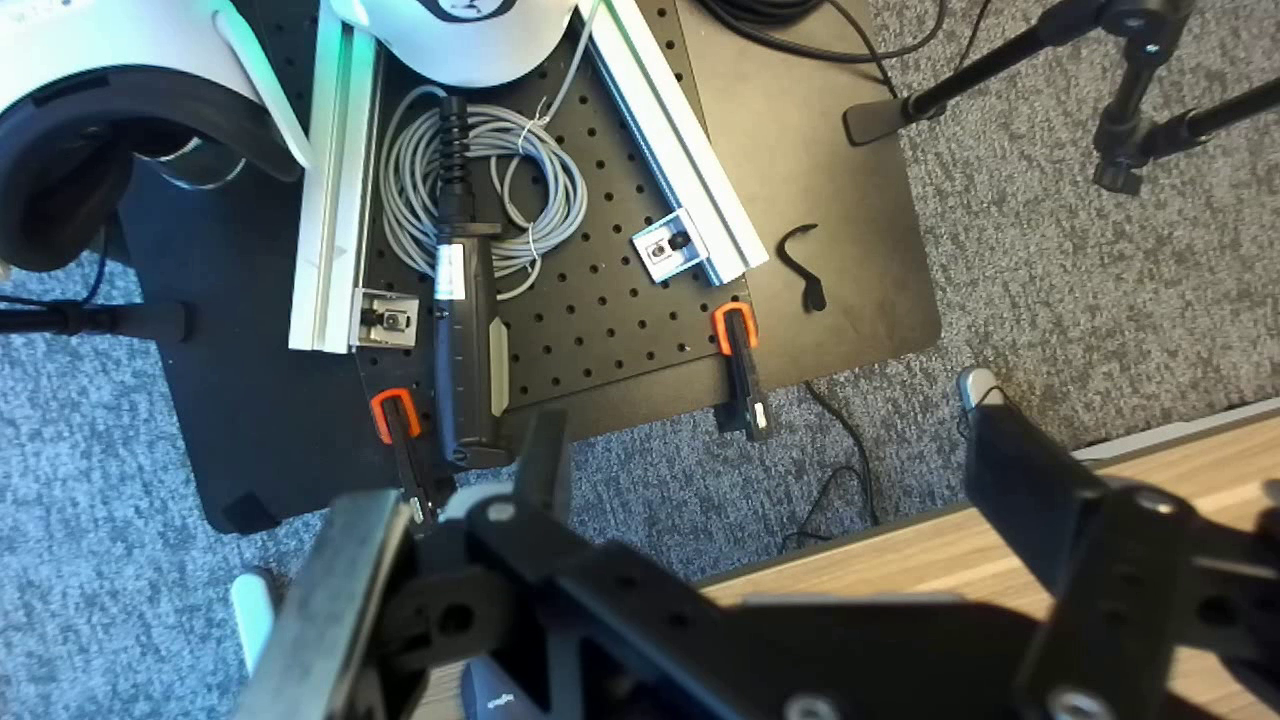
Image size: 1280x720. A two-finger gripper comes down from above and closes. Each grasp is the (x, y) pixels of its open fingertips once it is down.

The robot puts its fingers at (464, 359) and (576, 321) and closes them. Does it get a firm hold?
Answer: No

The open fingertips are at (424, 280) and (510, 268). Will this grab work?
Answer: Yes

